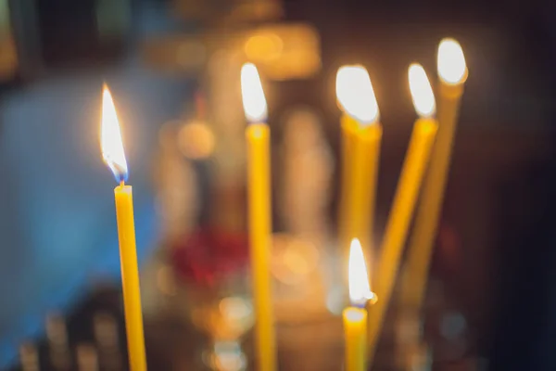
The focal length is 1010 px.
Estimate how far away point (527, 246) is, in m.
0.505
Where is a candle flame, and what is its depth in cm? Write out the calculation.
Location: (112, 138)
Opposite edges: (104, 86), (119, 181)
Size in the image = √((119 − 104)² + (181 − 86)²) = 96 px
Actual size ≈ 2.8 cm
Distance = focal length × actual size / size in the image = 1010 × 2.8 / 96 = 29.5 cm
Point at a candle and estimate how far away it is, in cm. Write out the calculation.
Location: (405, 198)
Opposite edges: (372, 356), (422, 67)
Size in the image = √((422 − 372)² + (356 − 67)²) = 293 px
Actual size ≈ 11.1 cm
Distance = focal length × actual size / size in the image = 1010 × 11.1 / 293 = 38.3 cm
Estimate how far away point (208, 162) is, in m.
0.563
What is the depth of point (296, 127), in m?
0.566
